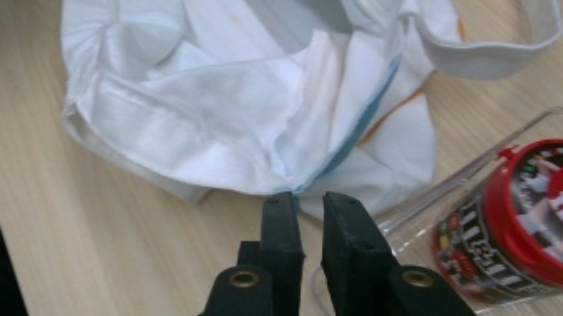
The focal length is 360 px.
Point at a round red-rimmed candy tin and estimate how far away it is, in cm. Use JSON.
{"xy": [532, 237], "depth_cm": 13.3}
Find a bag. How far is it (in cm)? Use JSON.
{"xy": [246, 95], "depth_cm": 18.5}
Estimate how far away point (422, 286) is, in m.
0.069
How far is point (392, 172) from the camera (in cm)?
21.2
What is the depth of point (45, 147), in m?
0.249
